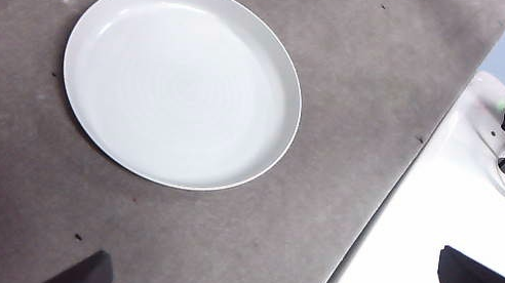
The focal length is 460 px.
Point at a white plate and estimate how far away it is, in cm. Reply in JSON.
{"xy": [182, 83], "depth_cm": 38.2}
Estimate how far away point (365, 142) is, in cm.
43.8
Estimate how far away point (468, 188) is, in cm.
46.5
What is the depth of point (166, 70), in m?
0.382
